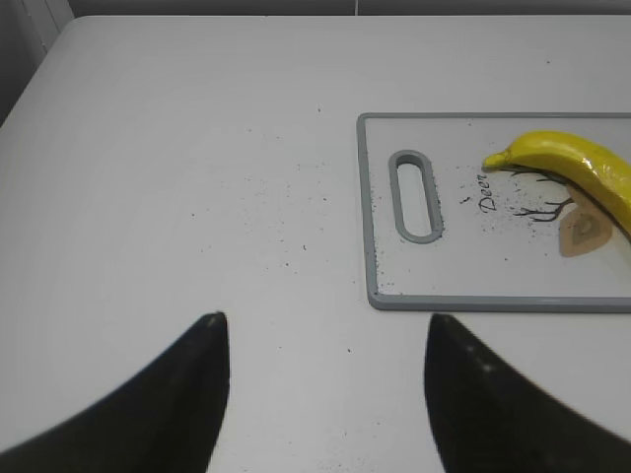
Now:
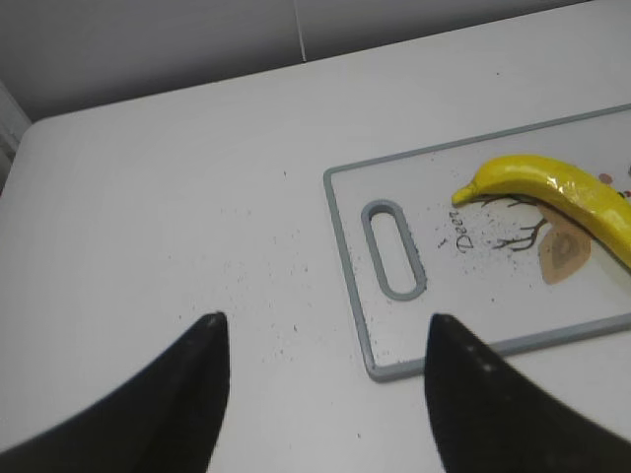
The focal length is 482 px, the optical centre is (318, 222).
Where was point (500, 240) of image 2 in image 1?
[523, 209]
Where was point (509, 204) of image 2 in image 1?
[538, 179]
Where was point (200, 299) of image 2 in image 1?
[215, 203]
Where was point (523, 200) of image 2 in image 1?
[553, 178]
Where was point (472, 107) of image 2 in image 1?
[517, 88]
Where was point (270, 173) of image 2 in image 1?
[306, 106]
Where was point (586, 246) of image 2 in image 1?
[607, 230]
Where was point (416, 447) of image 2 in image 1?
[404, 375]
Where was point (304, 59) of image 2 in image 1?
[355, 12]
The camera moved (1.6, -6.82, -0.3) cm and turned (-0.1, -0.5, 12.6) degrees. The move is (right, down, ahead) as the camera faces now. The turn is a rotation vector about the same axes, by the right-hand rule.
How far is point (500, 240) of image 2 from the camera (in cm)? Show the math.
In image 1: (523, 209)
Lens distortion: small
With the camera's turn undone = (523, 209) rotated by (0.1, 0.5, -12.6) degrees = (520, 163)
Shift in y = 163 - 240 = -77 px
Pixels from centre = 163 - 222 = -59 px
Depth = (focal length × move down - pixels from centre × move ahead) / shift = (482 × (-6.82) - (-59) × (-0.3)) / (-77) = (-3287.24 - 17.7) / (-77) = -3304.94 / (-77) = 42.9 cm
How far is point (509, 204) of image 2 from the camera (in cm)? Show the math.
In image 1: (538, 179)
Lens distortion: small
With the camera's turn undone = (538, 179) rotated by (0.1, 0.5, -12.6) degrees = (528, 130)
Shift in y = 130 - 204 = -74 px
Pixels from centre = 130 - 222 = -92 px
Depth = (focal length × move down - pixels from centre × move ahead) / shift = (482 × (-6.82) - (-92) × (-0.3)) / (-74) = (-3287.24 - 27.6) / (-74) = -3314.84 / (-74) = 44.8 cm
